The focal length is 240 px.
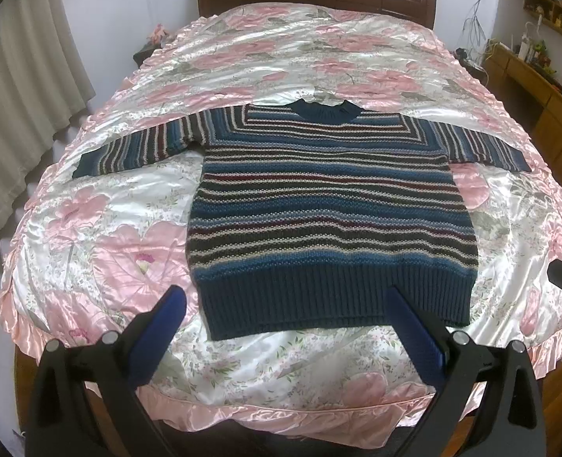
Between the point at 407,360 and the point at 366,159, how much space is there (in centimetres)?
38.2

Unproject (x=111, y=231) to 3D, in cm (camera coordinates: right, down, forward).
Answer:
(-30.4, 0.7, 35.8)

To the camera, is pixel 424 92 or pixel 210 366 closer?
pixel 210 366

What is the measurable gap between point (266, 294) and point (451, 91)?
96.8 cm

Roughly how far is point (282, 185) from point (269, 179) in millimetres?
28

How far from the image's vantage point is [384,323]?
293 mm

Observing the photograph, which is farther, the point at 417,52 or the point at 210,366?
the point at 417,52

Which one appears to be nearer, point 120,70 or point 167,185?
point 167,185

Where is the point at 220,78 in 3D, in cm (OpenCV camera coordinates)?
(-20.7, -50.9, 69.2)

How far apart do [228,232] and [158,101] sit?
58.7 cm

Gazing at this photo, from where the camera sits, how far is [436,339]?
0.068 m

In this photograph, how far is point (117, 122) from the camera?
22.25 inches

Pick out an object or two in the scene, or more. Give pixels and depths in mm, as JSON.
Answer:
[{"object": "bed", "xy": [245, 363], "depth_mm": 271}, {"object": "striped sweater", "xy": [324, 214], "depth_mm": 380}]

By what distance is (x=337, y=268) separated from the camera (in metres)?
0.333

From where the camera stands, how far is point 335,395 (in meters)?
0.249

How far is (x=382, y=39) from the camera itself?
3.038 ft

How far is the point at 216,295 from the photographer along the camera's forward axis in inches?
12.27

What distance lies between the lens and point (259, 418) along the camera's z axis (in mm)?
235
